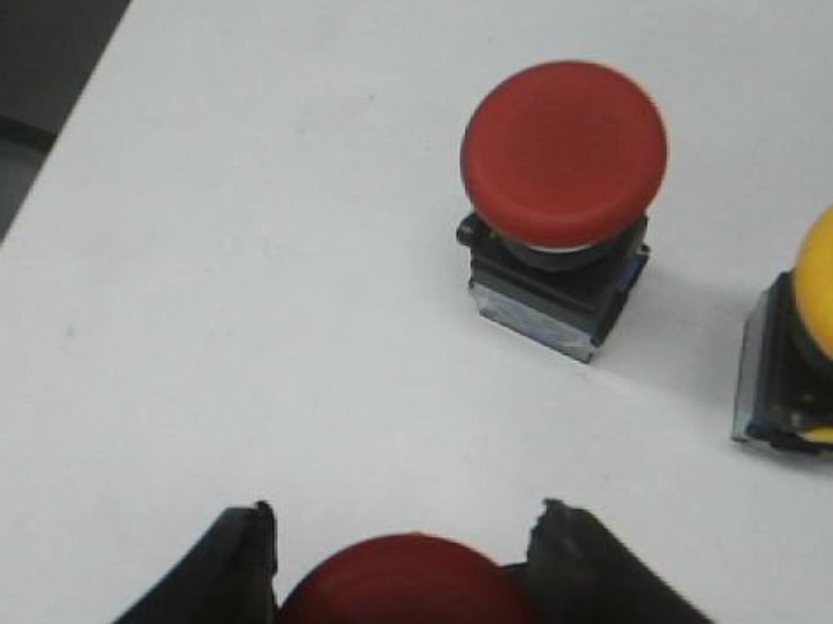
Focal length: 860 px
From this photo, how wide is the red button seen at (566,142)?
Around 1.5 inches.

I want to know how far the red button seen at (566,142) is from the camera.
Around 6.5 inches.

